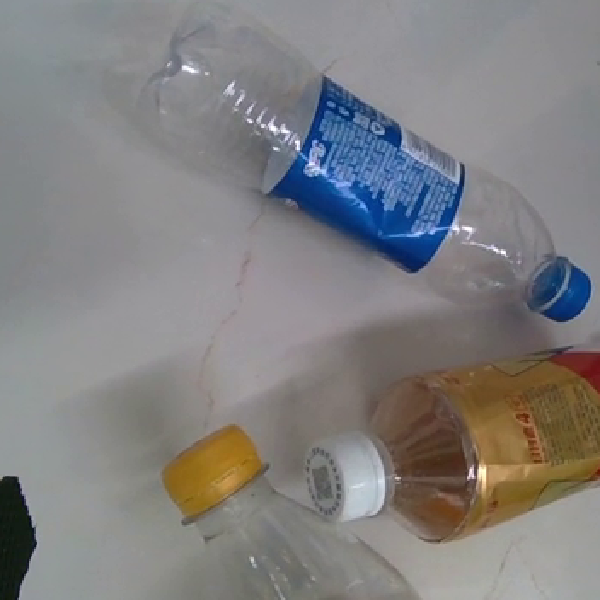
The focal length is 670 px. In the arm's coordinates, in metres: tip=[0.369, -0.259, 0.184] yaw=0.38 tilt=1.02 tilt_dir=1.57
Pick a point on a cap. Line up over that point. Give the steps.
Cap: at (345, 466)
Spot straight below the gripper: (98, 563)
Gap right in the image ≈ 0.069 m
Gap up in the image ≈ 0.030 m
Image right, in the arm's axes = (cos(yaw), sin(yaw)) = (cos(0.38), sin(0.38)) = (0.929, 0.371)
Image up, in the arm's axes = (-sin(yaw), cos(yaw)) = (-0.371, 0.929)
Move = gap right × image right + gap up × image up = 0.069 × (0.929, 0.371) + 0.030 × (-0.371, 0.929) = (0.053, 0.053) m
New position = tip + move = (0.369, -0.259) + (0.053, 0.053) = (0.422, -0.206) m
Distance to move = √(0.053² + 0.053²) = 0.075 m
Lined up already (within 0.02 m)? 0.075 ≥ 0.02, so no
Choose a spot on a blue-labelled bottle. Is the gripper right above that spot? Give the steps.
Blue-labelled bottle: at (237, 104)
Spot straight below the gripper: (98, 563)
Gap right in the image ≈ 0.019 m
Gap up in the image ≈ 0.165 m
Image right, in the arm's axes = (cos(yaw), sin(yaw)) = (cos(0.38), sin(0.38)) = (0.929, 0.371)
Image up, in the arm's axes = (-sin(yaw), cos(yaw)) = (-0.371, 0.929)
Move = gap right × image right + gap up × image up = 0.019 × (0.929, 0.371) + 0.165 × (-0.371, 0.929) = (-0.044, 0.160) m
New position = tip + move = (0.369, -0.259) + (-0.044, 0.160) = (0.325, -0.099) m
Distance to move = √((-0.044)² + 0.160²) = 0.166 m
Lined up (within 0.02 m)? 0.166 ≥ 0.02, so no
